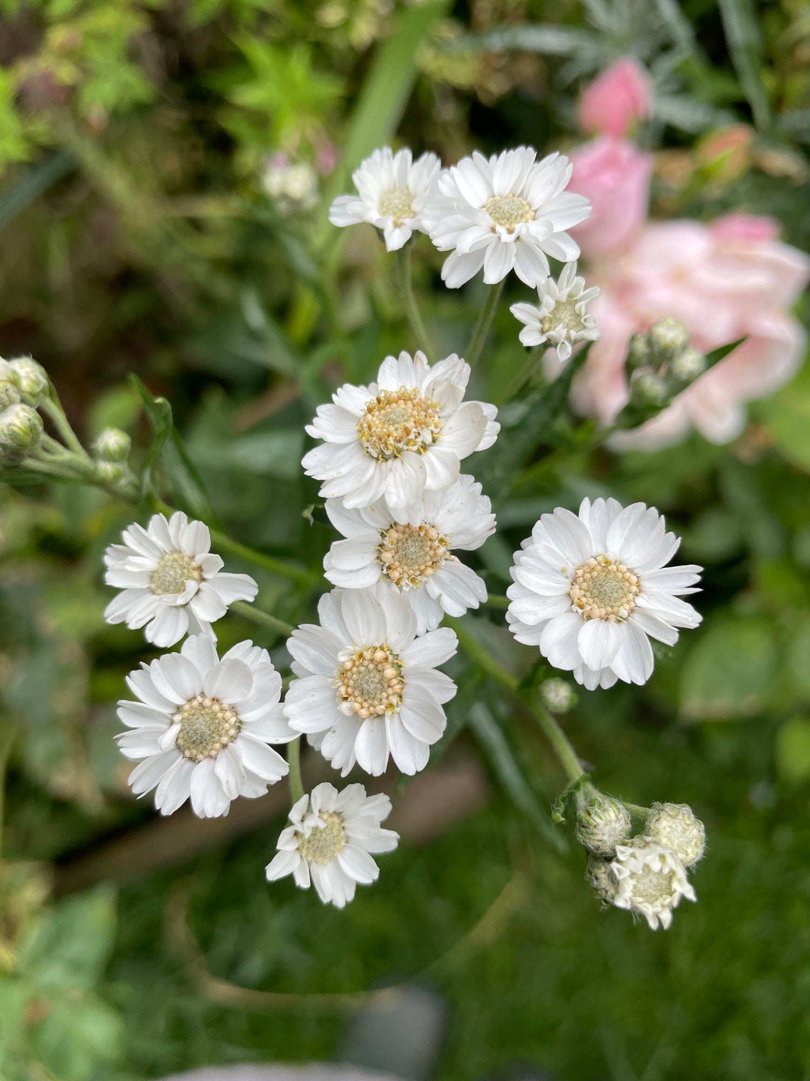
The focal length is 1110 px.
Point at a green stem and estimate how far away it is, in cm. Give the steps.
Location: (409, 298)
Edge pixels: (397, 251), (427, 359)
Apparent span = sqrt((427 - 397)^2 + (359 - 251)^2) = 112 px
True span ≈ 1.1 cm
Depth = focal length * true span / apparent span = 1110 * 1.1 / 112 = 10.9 cm
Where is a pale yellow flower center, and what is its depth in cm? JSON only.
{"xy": [398, 424], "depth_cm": 9.2}
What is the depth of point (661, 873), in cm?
9.1
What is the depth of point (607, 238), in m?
0.144
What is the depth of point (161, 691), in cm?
9.5
